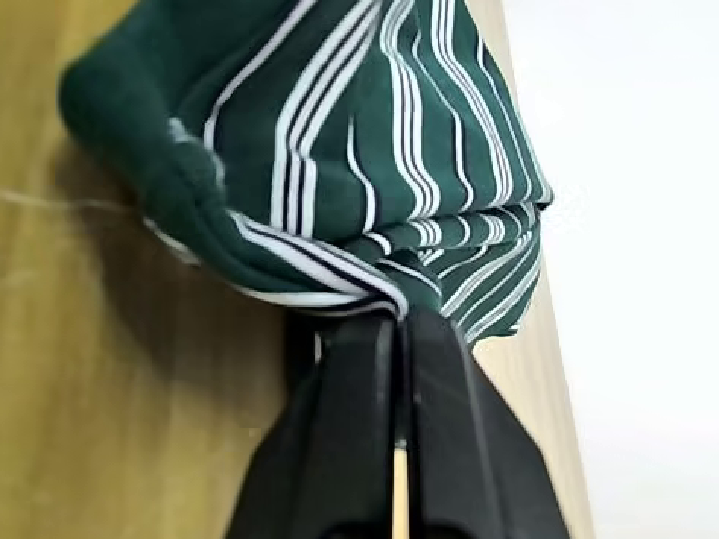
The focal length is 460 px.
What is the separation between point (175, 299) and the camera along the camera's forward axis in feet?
0.344

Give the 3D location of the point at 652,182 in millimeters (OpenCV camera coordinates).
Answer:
(378, -111, 602)

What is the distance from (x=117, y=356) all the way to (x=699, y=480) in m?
0.677

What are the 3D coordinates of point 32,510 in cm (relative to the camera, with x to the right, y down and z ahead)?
(-5.9, 4.3, 8.1)

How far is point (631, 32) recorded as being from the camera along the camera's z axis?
2.005ft

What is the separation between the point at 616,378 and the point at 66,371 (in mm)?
649

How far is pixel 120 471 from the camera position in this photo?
9.0 centimetres

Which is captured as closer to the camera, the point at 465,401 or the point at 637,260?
the point at 465,401

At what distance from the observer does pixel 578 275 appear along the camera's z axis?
2.081ft

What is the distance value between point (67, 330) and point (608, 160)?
685 millimetres

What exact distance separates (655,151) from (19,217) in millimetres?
696

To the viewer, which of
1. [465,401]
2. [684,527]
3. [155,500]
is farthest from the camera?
[684,527]

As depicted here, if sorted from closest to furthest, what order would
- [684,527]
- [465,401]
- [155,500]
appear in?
[465,401], [155,500], [684,527]

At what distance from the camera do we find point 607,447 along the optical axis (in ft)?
1.919

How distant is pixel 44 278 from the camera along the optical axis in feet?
0.278

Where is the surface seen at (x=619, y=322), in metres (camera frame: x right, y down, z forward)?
(0.339, 0.070, 0.603)

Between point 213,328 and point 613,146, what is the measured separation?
65.9 centimetres

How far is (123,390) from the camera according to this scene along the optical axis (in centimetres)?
9.2

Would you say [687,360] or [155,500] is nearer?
[155,500]

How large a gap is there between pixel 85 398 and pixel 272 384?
47 millimetres

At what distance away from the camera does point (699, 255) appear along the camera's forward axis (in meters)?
0.573

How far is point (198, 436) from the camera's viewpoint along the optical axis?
105 millimetres

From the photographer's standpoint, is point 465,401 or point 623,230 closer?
point 465,401
